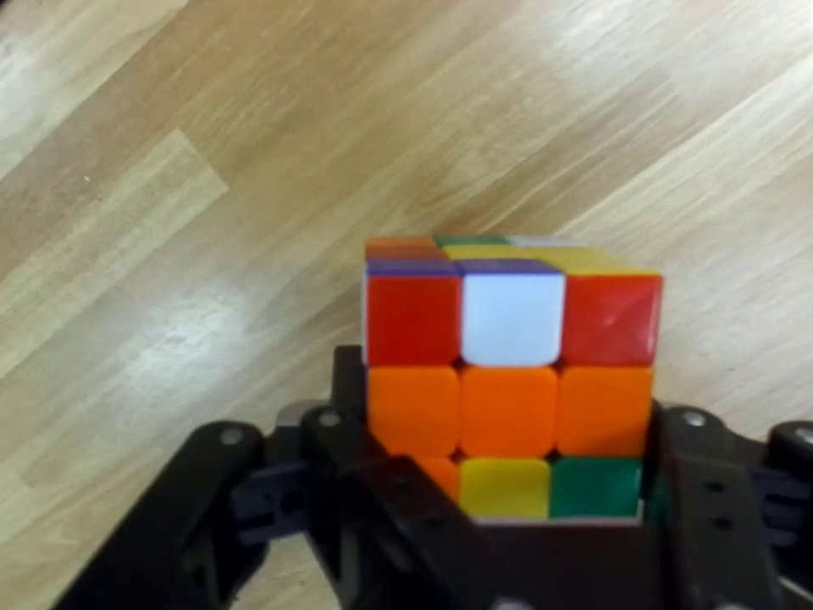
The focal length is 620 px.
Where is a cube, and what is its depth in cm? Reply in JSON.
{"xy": [512, 286], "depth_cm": 12.3}
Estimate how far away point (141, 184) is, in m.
0.22
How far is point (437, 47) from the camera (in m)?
0.20
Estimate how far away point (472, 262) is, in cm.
13.7
